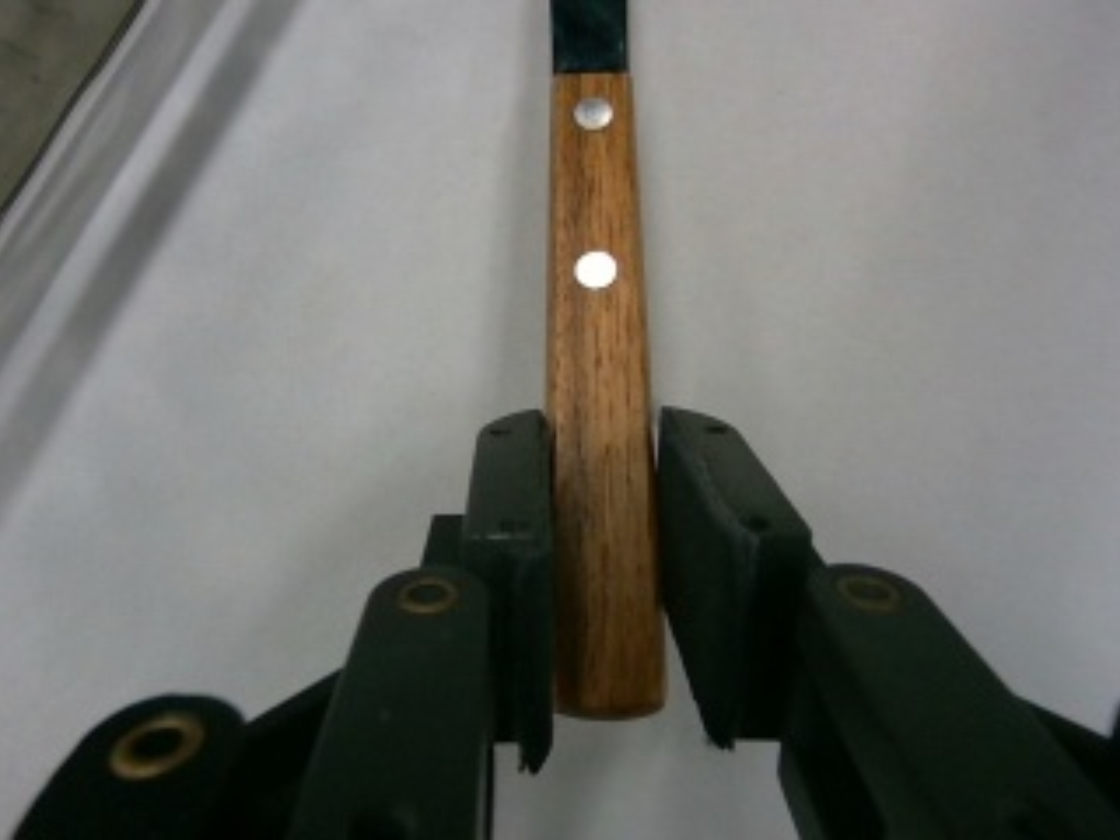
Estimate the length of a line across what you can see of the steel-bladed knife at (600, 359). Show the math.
Real span ≈ 1.2 cm
Edge pixels: (549, 361), (650, 358)
Span in pixels = √((650 − 549)² + (361 − 358)²) = 101 px
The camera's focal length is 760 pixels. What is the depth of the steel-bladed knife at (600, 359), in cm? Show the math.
Depth = focal length × real span / span in pixels = 760 × 1.2 / 101 = 9.0 cm
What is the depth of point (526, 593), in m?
0.070
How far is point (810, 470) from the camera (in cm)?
12.3
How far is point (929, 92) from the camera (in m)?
0.139
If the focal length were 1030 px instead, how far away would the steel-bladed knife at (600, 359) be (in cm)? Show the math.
Depth = focal length × real span / span in pixels = 1030 × 1.2 / 101 = 12.2 cm
